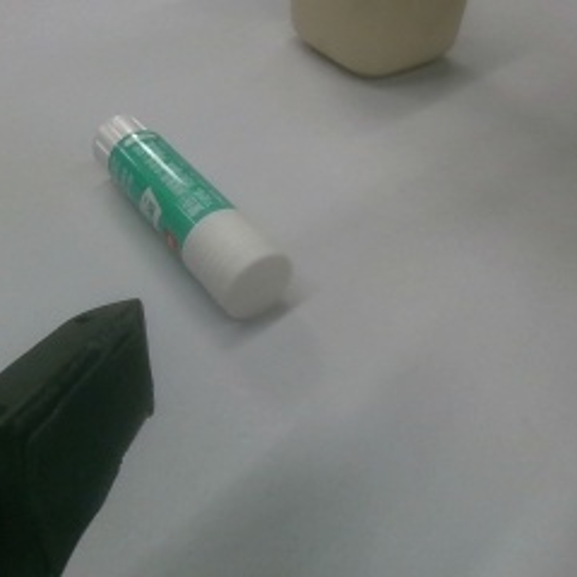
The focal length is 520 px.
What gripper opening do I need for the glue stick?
roughly 0.9 inches
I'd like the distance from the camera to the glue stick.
I'd say 6.2 inches.
